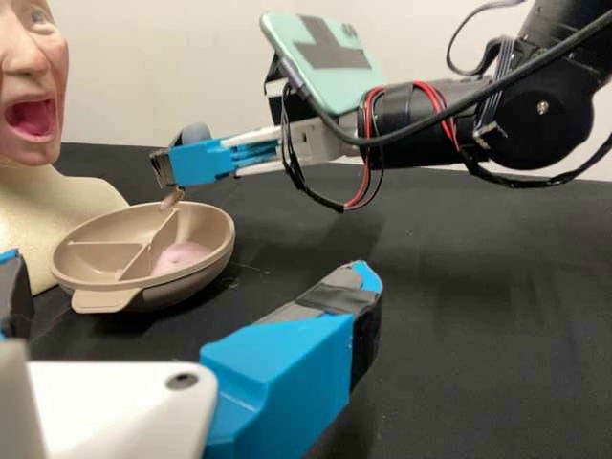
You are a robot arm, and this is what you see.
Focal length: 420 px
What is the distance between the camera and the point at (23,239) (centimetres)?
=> Around 42 cm.
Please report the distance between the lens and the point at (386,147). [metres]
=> Around 0.30 m.
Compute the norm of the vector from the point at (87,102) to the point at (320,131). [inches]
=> Around 28 in.
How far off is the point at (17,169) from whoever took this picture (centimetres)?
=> Around 43 cm.
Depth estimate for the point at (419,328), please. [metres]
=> Around 0.35 m.
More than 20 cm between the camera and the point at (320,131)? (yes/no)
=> Yes.
